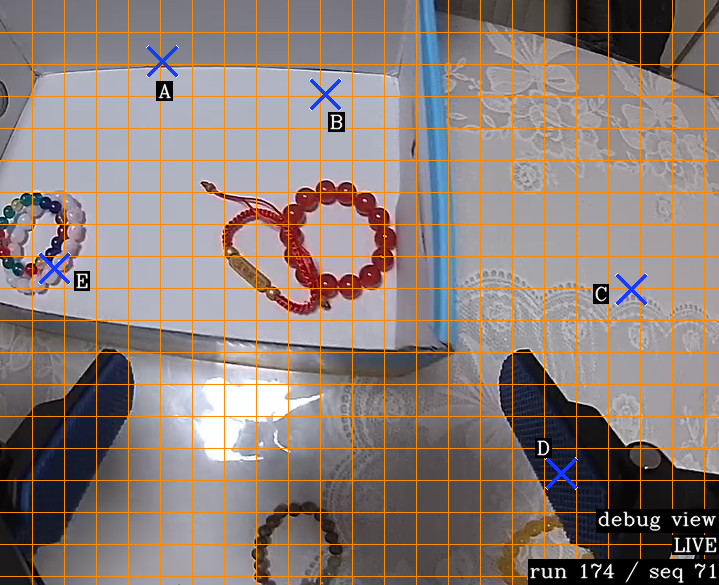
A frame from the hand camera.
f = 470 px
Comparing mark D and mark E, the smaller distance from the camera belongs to mark D.
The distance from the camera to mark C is 302mm.
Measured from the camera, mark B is 322mm away.
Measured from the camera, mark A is 314mm away.
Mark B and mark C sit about 270mm from each other.
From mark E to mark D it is 312mm.
